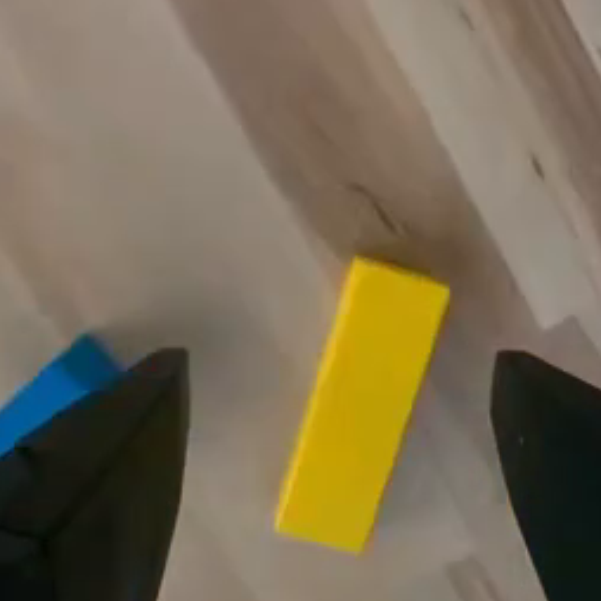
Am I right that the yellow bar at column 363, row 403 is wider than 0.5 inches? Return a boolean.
True
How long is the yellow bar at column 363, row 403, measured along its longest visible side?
2.9 inches
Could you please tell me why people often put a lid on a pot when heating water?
A lid keeps heat in, so the water boils faster.
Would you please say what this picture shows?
It shows a yellow rectangular block on a wooden surface, with part of a blue object and two dark gripper fingers near the edges.
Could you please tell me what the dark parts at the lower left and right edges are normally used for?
They look like gripper fingers, which are normally used for grasping and holding objects.
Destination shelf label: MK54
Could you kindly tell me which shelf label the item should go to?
The item should go to the shelf labelled MK54.
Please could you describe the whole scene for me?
A plain yellow block lies on a wood-patterned surface with light and brown strips. Dark gripper fingers reach in from the lower left and right, and a blue object is partly hidden behind the left one. The view is from above and slightly blurry.
